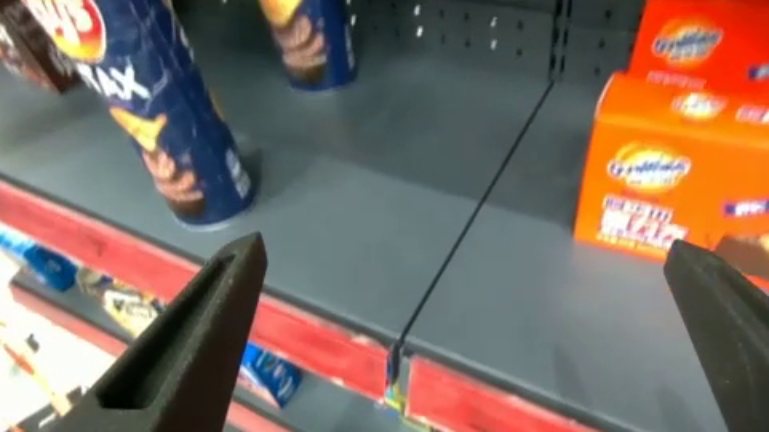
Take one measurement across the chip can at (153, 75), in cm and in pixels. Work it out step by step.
Actual size ≈ 5.8 cm
Edges: (109, 108), (191, 49)
Size in the image = √((191 − 109)² + (108 − 49)²) = 101 px
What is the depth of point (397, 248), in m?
0.355
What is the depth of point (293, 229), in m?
0.373
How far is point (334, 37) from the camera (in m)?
0.438
